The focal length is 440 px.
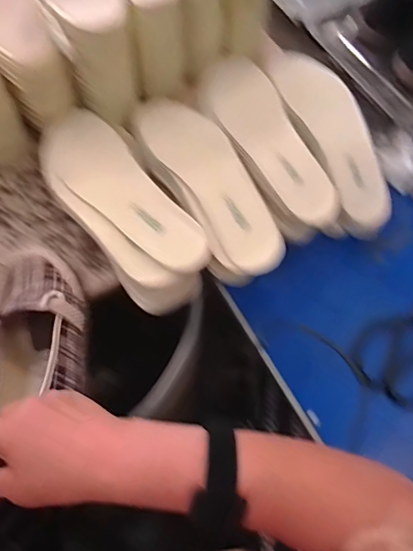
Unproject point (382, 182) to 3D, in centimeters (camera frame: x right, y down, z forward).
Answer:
(21.9, -11.5, 54.3)

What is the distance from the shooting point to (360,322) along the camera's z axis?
54.0 centimetres

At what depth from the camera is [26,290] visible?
1.488 ft

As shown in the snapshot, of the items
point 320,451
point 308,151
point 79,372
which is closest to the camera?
point 320,451

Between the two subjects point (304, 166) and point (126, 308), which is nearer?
point (304, 166)

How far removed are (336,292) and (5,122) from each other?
458 millimetres

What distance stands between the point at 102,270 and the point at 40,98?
0.218 m

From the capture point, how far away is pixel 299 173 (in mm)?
531

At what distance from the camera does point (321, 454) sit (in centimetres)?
30.7

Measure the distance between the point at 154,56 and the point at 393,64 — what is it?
0.337 metres

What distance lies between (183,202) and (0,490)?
338 mm

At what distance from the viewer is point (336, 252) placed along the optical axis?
56.1cm

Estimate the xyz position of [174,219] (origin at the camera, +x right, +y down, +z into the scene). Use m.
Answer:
(-0.035, -0.061, 0.480)

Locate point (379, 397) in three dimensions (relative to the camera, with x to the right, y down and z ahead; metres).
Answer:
(0.202, 0.142, 0.509)

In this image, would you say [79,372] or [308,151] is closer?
[79,372]

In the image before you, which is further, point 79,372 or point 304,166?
point 304,166

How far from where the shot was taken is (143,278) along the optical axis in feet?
1.527

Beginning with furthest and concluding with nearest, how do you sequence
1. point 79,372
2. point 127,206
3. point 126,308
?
1. point 126,308
2. point 127,206
3. point 79,372

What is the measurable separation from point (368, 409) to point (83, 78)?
52.2 centimetres

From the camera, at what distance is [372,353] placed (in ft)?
1.722

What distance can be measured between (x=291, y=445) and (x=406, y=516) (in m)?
0.080

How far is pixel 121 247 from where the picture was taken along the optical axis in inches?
18.89

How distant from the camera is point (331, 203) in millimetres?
515
